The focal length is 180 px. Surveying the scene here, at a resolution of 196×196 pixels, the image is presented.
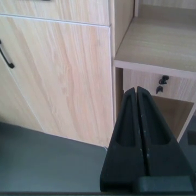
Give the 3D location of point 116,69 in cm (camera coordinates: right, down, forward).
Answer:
(6.3, -9.0, 57.3)

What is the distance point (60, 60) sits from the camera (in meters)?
0.599

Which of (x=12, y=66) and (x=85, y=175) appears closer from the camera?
(x=12, y=66)

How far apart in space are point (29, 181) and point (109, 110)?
0.564m

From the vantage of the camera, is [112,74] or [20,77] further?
[20,77]

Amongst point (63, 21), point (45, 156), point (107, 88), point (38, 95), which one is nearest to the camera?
point (63, 21)

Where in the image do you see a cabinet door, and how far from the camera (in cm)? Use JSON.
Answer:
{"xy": [53, 71], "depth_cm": 64.6}

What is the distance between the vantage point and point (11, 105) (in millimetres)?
912

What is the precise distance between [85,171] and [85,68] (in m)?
0.576

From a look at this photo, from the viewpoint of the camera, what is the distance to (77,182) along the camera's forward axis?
891 millimetres

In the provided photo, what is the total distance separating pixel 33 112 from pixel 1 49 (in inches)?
13.65

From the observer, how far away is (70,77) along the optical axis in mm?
644

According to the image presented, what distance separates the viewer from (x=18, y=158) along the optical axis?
3.288 feet

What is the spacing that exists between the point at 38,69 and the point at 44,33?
157 mm

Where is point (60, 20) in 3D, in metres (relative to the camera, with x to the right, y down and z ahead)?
(-0.098, -0.208, 0.500)

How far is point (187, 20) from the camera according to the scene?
2.174ft

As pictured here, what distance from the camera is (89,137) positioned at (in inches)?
36.32

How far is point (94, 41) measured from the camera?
0.510 metres
